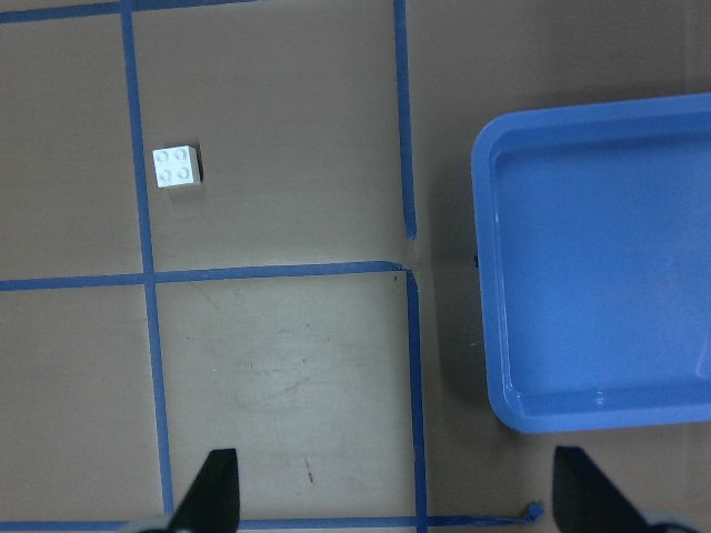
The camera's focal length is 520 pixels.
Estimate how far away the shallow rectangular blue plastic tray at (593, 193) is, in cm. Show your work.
True size ≈ 26.5 cm
Edge pixels: (590, 106), (610, 426)
Apparent size = √((610 − 590)² + (426 − 106)²) = 321 px
Depth = focal length × true size / apparent size = 520 × 26.5 / 321 = 42.9 cm
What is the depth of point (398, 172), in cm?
45.4
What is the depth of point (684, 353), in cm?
45.2
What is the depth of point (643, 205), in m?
0.443
